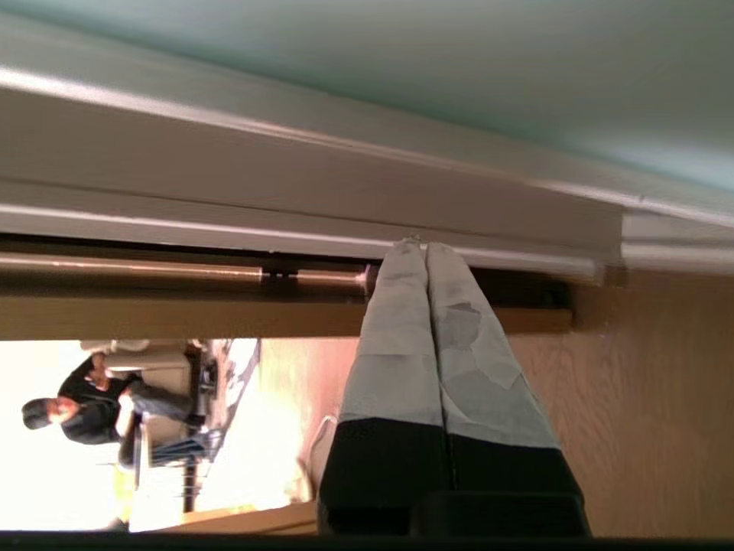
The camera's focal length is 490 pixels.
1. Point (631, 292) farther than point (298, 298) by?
About 13.6 cm.
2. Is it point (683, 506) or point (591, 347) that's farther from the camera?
Point (591, 347).
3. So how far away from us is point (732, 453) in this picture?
About 62.0 cm.
